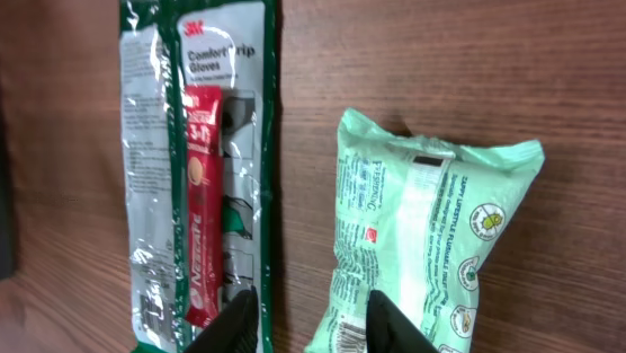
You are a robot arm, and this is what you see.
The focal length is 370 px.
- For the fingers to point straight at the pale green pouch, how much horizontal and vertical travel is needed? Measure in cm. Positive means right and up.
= (4.4, 0.9)
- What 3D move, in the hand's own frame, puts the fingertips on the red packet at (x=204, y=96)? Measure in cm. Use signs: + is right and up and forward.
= (-6.3, 2.4, 13.8)
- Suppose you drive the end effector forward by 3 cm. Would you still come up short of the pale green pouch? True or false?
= true
